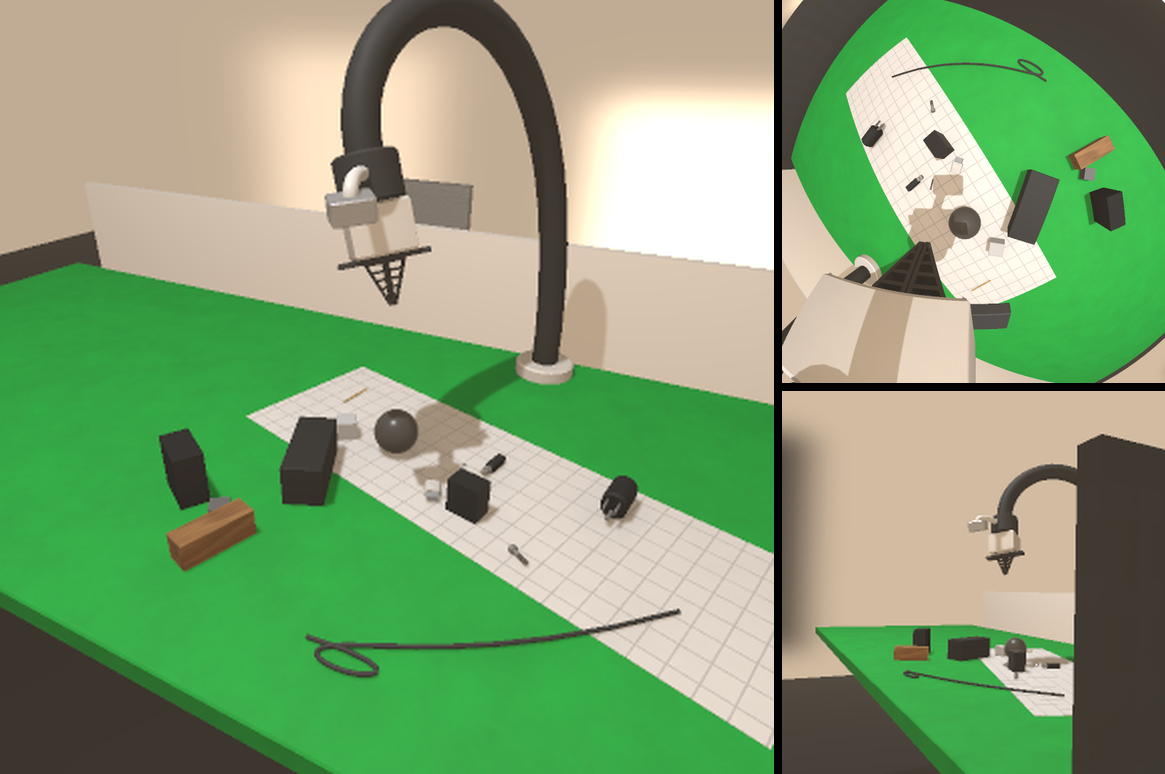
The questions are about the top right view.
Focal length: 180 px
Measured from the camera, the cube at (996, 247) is 30.0 cm away.
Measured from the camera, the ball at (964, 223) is 27.5 cm away.
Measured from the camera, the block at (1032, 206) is 25.7 cm away.
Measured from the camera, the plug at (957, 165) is 31.1 cm away.
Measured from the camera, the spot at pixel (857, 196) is 38.0 cm away.
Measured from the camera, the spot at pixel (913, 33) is 30.4 cm away.
